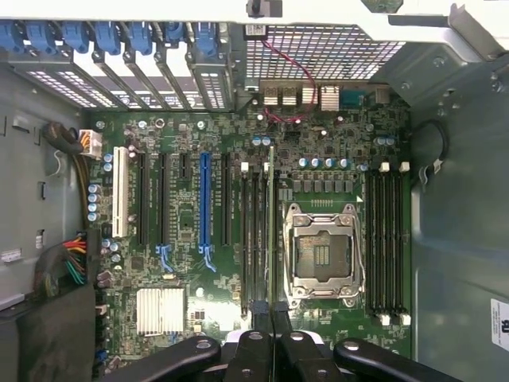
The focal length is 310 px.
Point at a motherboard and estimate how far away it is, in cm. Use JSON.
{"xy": [223, 211], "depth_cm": 31.0}
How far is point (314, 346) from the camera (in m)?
0.10
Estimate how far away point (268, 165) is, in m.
0.29
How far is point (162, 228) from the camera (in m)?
0.31
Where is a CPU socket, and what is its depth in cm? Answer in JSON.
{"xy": [324, 268], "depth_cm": 30.9}
